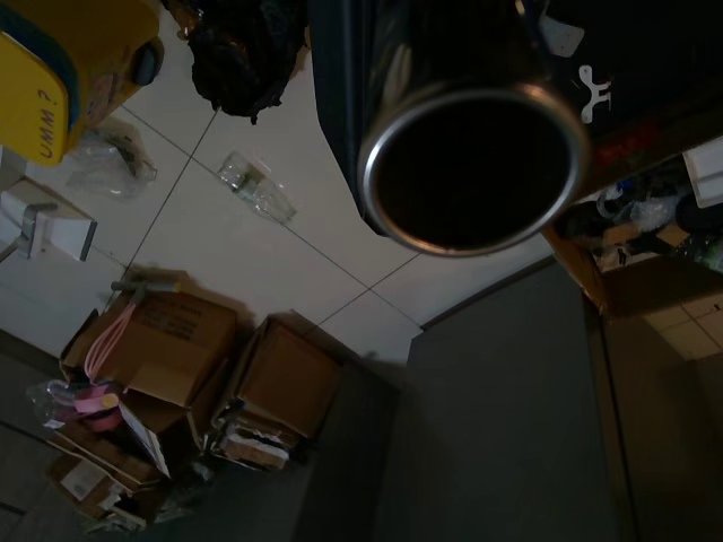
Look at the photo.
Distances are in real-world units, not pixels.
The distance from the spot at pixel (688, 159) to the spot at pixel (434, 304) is 25.6 inches.
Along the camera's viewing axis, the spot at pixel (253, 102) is 31.2 inches out.
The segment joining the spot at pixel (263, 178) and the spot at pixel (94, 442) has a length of 34.2 inches.
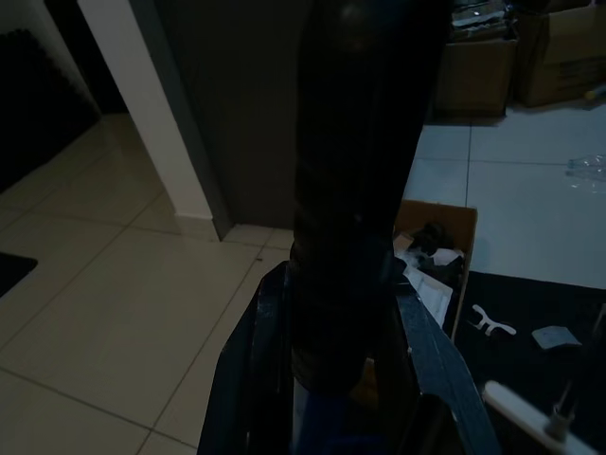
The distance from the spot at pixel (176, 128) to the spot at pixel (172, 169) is 5.3 inches.
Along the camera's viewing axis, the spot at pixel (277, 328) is 2.9 inches out.
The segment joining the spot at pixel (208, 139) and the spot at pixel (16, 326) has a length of 28.2 inches.
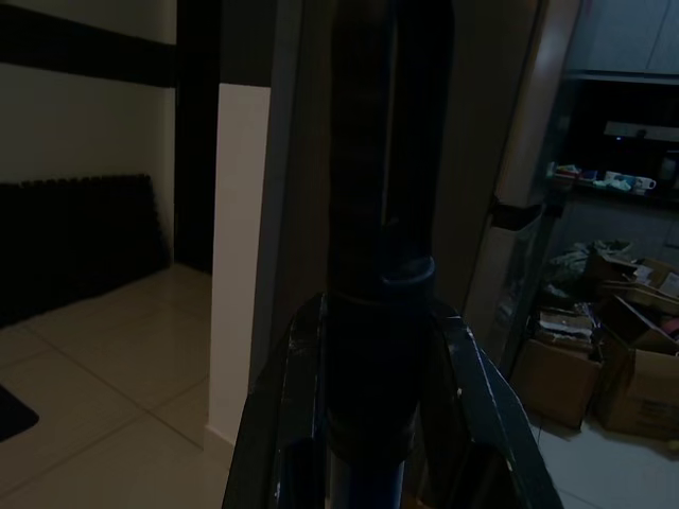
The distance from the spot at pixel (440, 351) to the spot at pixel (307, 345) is 1.0 inches.
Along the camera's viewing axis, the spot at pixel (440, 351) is 3.2 inches out.
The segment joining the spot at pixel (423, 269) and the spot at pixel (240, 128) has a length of 35.8 inches.
